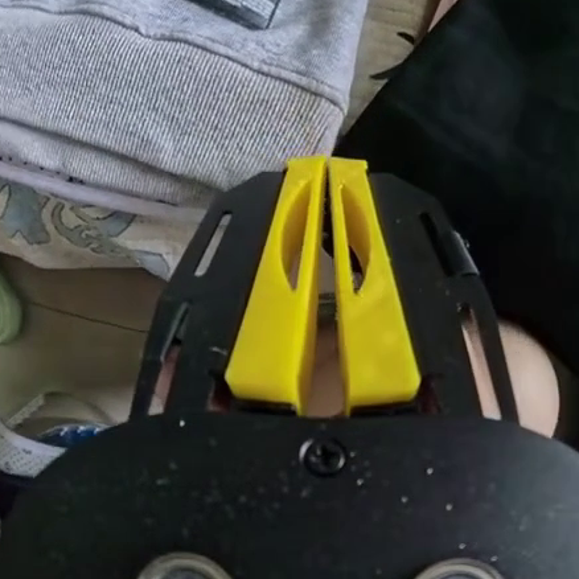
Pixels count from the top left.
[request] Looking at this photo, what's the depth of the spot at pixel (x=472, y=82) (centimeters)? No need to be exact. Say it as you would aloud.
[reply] Eighteen centimetres.
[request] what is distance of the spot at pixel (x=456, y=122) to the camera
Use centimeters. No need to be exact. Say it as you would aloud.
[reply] Eighteen centimetres.
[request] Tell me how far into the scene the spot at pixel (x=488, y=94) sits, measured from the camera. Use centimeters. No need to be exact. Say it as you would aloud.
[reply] Eighteen centimetres.
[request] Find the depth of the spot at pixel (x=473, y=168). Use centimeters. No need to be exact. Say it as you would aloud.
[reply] Eighteen centimetres.
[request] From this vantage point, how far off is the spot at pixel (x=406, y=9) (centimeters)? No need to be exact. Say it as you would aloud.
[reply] Twenty-four centimetres.
